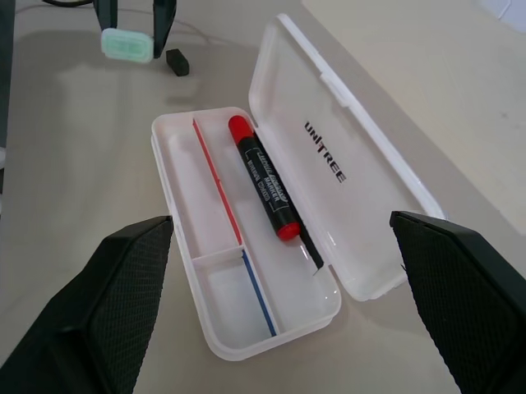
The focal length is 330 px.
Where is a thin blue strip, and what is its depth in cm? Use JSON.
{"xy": [245, 258], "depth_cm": 22.4}
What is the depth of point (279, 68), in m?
0.248
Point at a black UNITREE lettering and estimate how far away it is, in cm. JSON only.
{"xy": [316, 137], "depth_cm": 22.2}
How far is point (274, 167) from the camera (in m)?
0.259
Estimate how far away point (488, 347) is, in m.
0.061
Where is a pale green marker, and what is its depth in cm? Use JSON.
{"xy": [121, 44], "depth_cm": 22.5}
